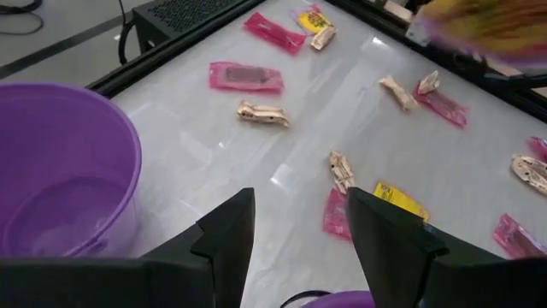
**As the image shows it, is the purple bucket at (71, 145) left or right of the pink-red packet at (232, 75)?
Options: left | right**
left

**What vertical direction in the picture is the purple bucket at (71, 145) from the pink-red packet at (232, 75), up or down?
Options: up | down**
down

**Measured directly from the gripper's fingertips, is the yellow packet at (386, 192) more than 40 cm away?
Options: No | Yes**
No

